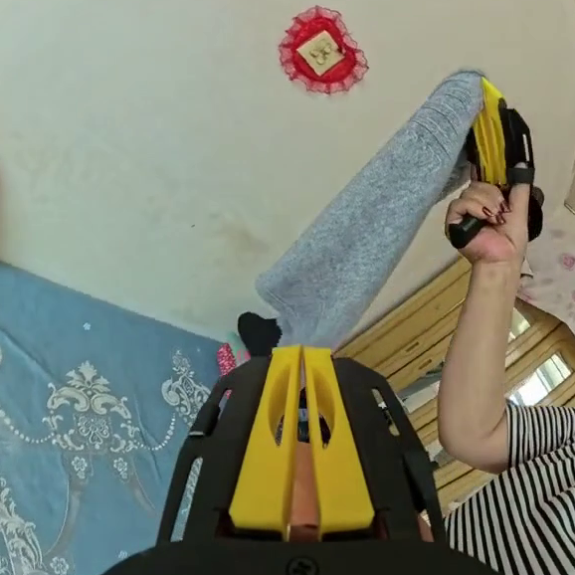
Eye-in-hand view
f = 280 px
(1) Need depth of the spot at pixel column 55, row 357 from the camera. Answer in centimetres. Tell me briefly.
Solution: The camera is 56.8 centimeters from the spot at pixel column 55, row 357.
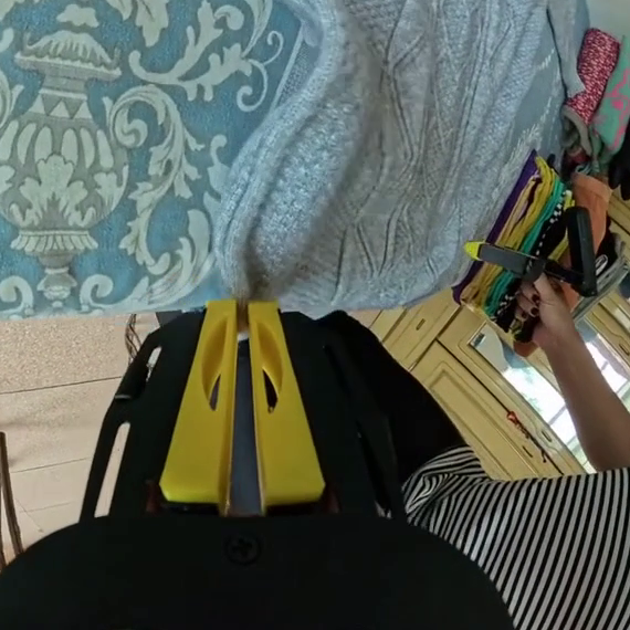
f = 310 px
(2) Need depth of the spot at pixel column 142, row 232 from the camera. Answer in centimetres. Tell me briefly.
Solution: The camera is 14.4 centimeters from the spot at pixel column 142, row 232.
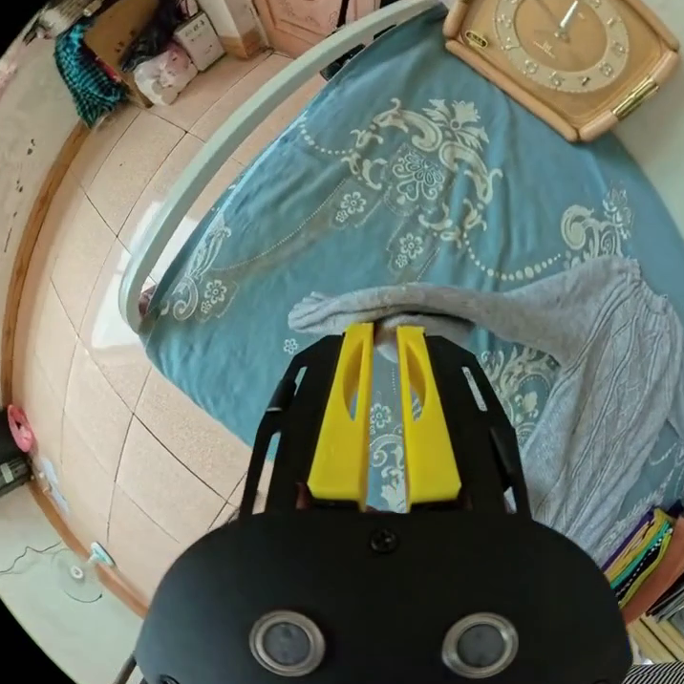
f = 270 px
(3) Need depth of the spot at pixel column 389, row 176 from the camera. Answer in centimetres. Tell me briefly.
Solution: The camera is 36.4 centimeters from the spot at pixel column 389, row 176.
